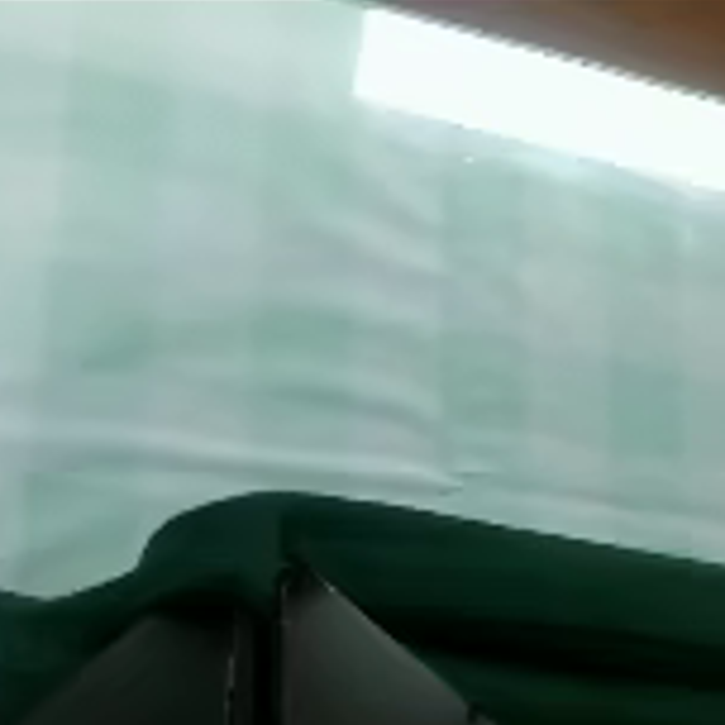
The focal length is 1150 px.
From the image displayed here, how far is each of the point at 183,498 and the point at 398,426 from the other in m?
0.09

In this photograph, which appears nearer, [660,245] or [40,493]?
[40,493]

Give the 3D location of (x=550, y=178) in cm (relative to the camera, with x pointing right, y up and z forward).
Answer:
(8.1, 7.9, 50.7)

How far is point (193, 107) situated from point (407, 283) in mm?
109

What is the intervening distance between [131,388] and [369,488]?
0.318 feet

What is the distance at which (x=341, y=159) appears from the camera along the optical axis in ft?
1.53

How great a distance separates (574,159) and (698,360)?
0.10 metres

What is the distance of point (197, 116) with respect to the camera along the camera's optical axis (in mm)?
444

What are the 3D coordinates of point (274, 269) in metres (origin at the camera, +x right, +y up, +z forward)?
(-0.034, 0.036, 0.440)

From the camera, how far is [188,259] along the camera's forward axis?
0.43 m

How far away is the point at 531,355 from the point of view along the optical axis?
47.7 cm

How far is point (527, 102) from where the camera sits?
20.24 inches

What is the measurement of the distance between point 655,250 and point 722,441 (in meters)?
0.09

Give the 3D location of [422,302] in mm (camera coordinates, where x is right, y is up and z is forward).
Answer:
(24, 24, 463)

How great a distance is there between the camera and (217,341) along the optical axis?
42.2 centimetres

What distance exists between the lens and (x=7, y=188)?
40.5 centimetres

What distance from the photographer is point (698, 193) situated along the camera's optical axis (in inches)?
21.22

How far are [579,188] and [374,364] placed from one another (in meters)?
0.14

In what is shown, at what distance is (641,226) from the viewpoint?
52.0 centimetres
